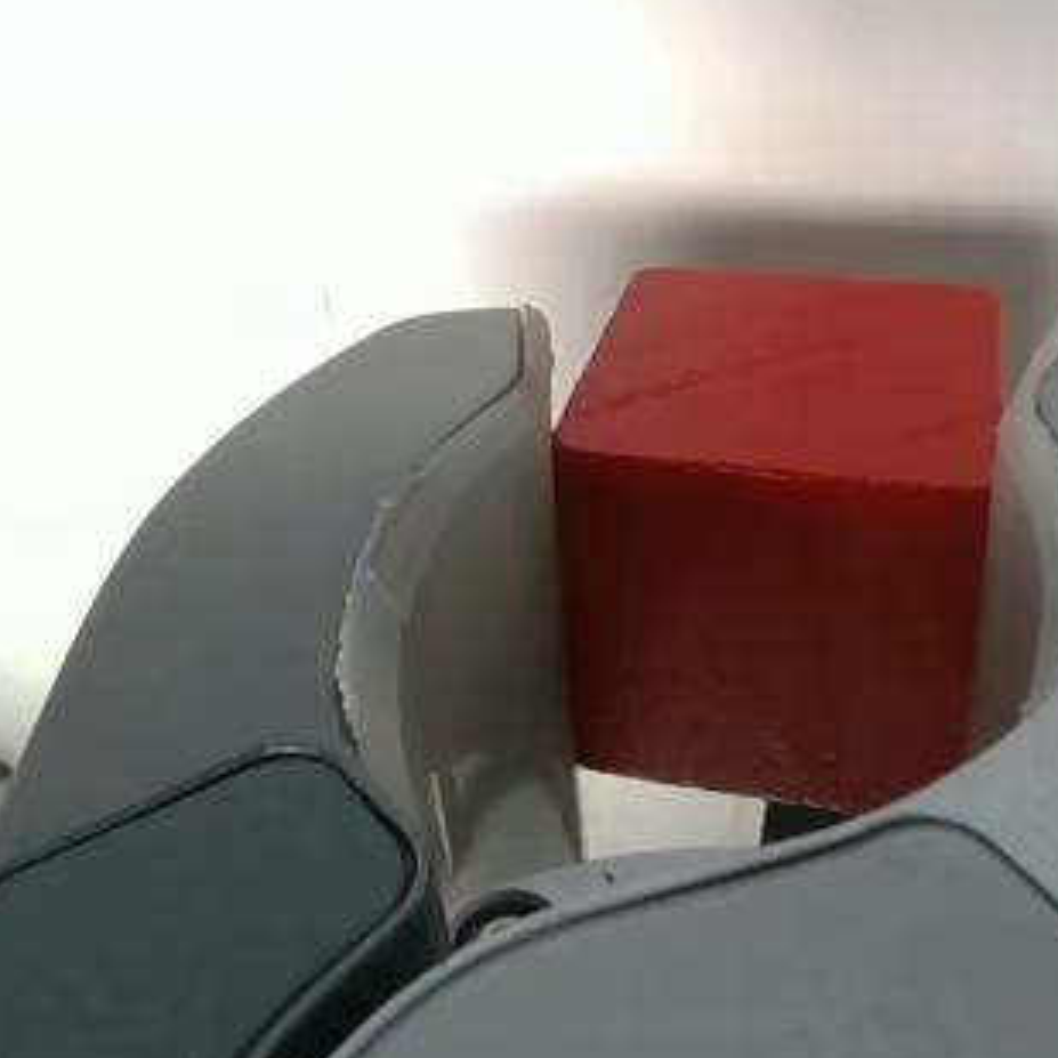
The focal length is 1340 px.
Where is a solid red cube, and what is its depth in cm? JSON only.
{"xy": [772, 439], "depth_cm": 11.7}
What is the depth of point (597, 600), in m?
0.122
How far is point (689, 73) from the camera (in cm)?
18.3
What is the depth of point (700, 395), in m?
0.124
